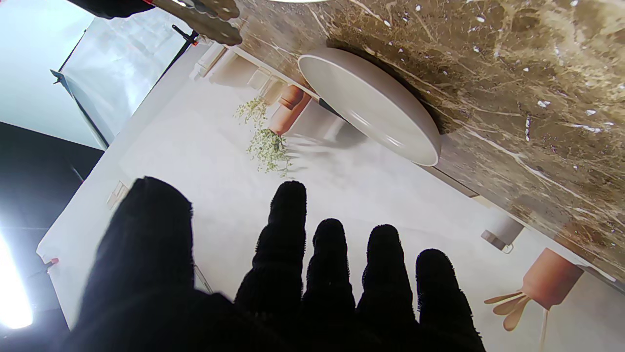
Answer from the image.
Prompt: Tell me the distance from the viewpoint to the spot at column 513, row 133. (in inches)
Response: 10.2 inches

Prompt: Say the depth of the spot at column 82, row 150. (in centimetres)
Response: 261.7 centimetres

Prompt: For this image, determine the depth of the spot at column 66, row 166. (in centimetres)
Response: 251.5 centimetres

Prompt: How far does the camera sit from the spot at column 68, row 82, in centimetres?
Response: 185.6 centimetres

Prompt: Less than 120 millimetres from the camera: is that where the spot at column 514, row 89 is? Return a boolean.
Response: False

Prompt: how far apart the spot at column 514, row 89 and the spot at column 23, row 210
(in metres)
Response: 3.339 metres

